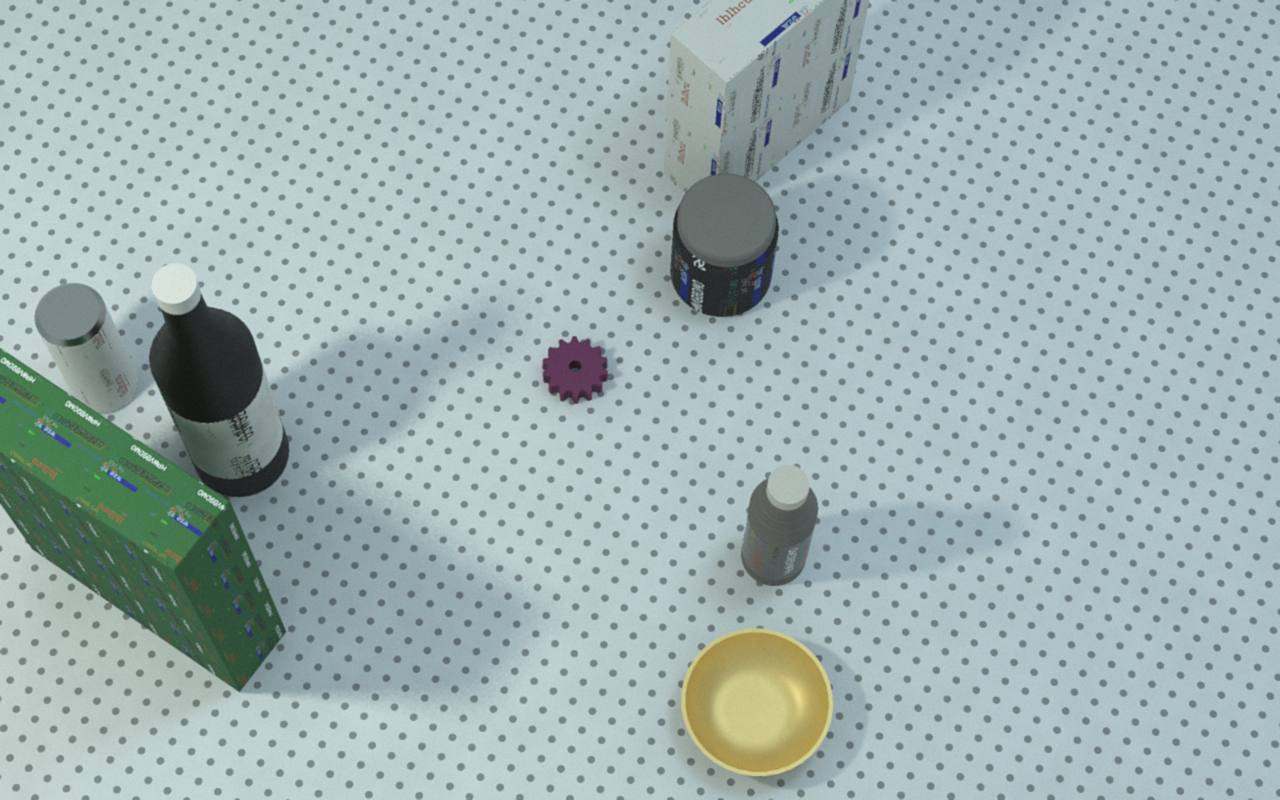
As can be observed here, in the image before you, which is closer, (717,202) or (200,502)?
(200,502)

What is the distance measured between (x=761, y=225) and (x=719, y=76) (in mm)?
135

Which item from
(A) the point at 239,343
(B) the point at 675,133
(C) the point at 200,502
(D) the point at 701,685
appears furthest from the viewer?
(B) the point at 675,133

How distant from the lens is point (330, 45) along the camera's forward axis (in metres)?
1.91

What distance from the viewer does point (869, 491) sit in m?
1.76

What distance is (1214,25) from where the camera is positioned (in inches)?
76.11

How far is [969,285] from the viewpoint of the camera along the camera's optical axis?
1829 mm

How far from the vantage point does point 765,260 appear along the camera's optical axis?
1744 mm

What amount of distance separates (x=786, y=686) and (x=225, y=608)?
429 millimetres

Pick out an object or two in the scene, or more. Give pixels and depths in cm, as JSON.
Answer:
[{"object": "bottle", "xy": [215, 389], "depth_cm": 156.9}]

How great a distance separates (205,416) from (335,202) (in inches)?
12.40

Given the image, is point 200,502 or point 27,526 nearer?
point 200,502

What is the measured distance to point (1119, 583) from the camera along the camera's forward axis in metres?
1.73

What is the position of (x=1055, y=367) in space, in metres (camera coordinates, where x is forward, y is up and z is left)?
(1.801, 0.026, -0.337)

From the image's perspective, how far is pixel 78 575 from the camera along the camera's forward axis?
169.0cm

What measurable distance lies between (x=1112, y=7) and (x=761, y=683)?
69.0 centimetres

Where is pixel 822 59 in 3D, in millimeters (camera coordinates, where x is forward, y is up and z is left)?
(1772, 271, -145)

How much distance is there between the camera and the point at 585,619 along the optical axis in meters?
1.71
